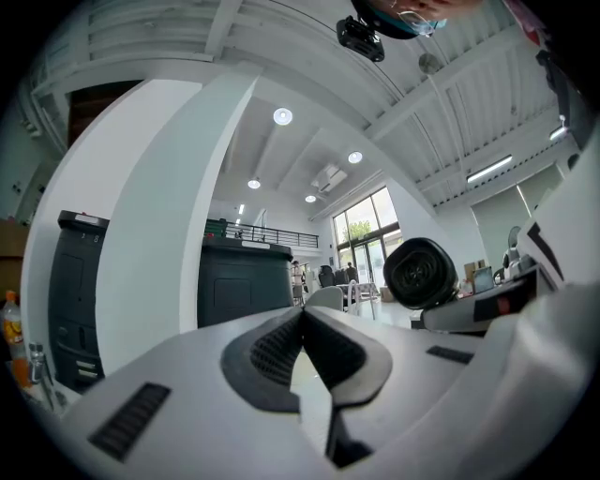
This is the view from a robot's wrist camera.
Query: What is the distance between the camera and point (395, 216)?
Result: 4.34 meters
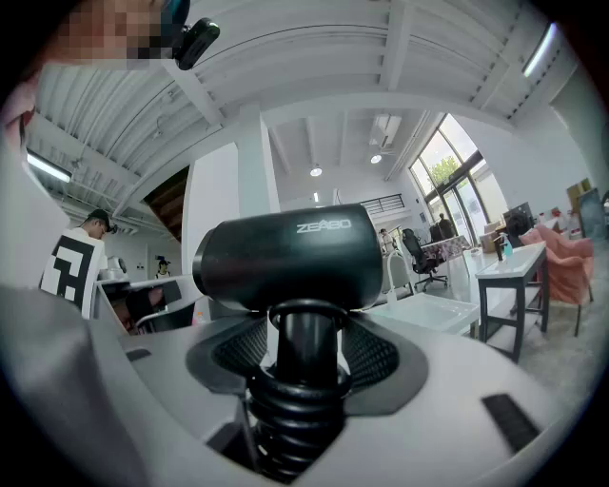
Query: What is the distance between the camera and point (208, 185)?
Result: 1.24 meters
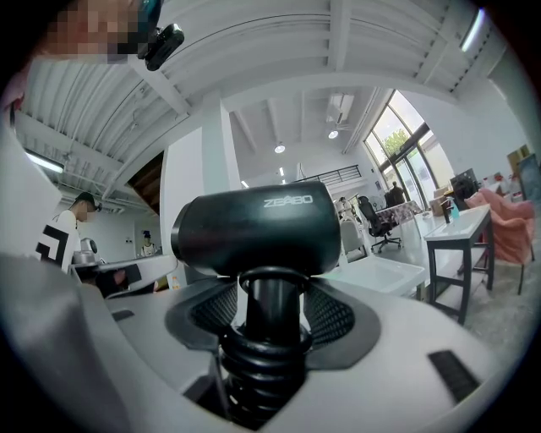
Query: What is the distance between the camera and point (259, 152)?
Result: 5.98 meters
